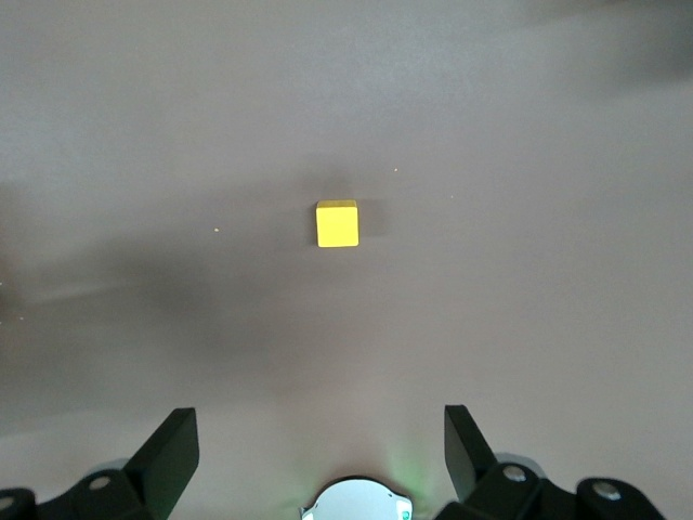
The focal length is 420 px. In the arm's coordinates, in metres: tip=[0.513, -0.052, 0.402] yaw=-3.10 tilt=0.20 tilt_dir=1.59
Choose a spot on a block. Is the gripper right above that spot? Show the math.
Block: pixel (337, 224)
Where the gripper would land: (338, 219)
Error right in the image ≈ -0.002 m
Error up in the image ≈ -0.007 m
Image right, in the arm's axes = (cos(yaw), sin(yaw)) = (cos(-3.10), sin(-3.10)) = (-0.999, -0.042)
Image up, in the arm's axes = (-sin(yaw), cos(yaw)) = (0.042, -0.999)
Move = error right × image right + error up × image up = -0.002 × (-0.999, -0.042) + (-0.007) × (0.042, -0.999) = (0.002, 0.007) m
New position = tip + move = (0.513, -0.052) + (0.002, 0.007) = (0.515, -0.045) m
Length of the move = √(0.002² + 0.007²) = 0.007 m
Lined up (within 0.02 m)? 0.007 < 0.02, so yes
